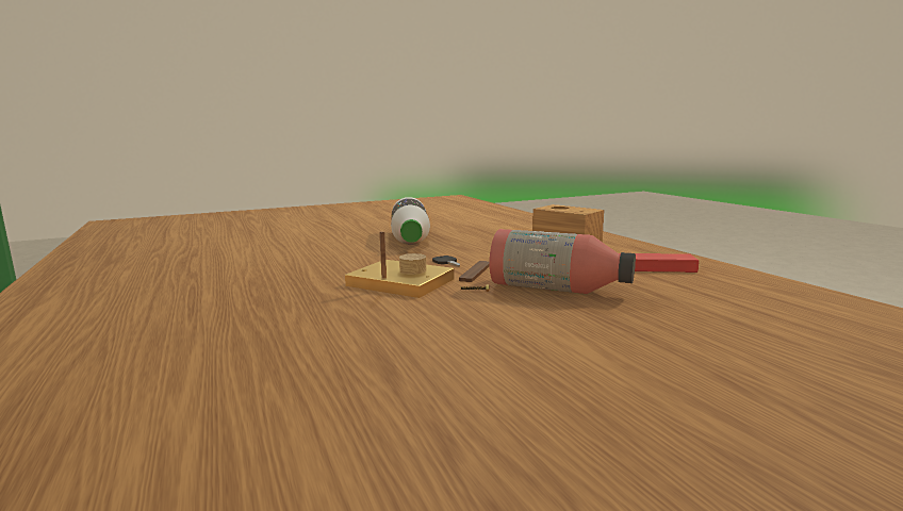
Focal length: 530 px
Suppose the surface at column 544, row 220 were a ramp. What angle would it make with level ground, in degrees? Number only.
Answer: 90
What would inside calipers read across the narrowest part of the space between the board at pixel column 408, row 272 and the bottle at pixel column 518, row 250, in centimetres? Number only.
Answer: 5.1
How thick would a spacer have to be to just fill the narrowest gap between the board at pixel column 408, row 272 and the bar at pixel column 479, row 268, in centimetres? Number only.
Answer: 0.7
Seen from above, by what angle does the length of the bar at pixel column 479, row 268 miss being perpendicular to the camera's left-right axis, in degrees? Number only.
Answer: 20
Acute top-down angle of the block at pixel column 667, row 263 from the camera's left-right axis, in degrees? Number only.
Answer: 6
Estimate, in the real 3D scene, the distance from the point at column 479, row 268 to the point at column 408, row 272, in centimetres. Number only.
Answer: 9.6
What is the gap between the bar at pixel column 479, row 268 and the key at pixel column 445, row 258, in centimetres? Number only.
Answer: 1.9
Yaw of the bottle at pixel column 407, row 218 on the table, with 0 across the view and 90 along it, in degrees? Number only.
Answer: 84
